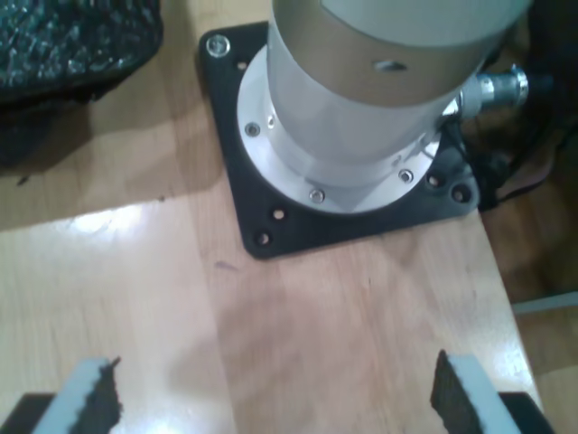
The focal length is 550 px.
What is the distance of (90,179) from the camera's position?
1.039ft

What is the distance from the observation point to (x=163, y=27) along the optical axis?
24.9cm

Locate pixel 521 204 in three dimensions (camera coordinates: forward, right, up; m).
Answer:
(1.172, 0.489, 0.035)

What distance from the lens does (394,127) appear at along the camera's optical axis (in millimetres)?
210

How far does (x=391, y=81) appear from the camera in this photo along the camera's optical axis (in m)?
0.181

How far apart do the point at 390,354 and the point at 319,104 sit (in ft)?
0.533

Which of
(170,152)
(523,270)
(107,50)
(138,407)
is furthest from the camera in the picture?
(523,270)

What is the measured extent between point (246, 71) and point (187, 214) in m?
0.091

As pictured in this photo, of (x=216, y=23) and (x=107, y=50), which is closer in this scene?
(x=107, y=50)

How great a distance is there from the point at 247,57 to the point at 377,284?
0.159 m

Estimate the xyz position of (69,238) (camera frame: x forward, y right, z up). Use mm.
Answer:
(308, -122, -9)

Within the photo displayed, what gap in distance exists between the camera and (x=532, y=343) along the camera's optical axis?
42.52 inches

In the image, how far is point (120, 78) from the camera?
24.2cm

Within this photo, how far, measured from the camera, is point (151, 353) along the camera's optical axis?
11.76 inches

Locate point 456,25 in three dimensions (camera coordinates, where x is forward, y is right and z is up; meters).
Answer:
(0.152, 0.045, 0.053)

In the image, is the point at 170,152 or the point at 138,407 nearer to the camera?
the point at 138,407

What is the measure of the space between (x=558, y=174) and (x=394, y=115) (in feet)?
3.720

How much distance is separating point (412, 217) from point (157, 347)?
162 mm

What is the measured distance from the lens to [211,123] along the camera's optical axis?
1.090 ft

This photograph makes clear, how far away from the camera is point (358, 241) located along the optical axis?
32.6 cm

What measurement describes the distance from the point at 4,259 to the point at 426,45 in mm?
251

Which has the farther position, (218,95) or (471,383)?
(218,95)

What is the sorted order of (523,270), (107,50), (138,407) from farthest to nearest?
(523,270), (138,407), (107,50)
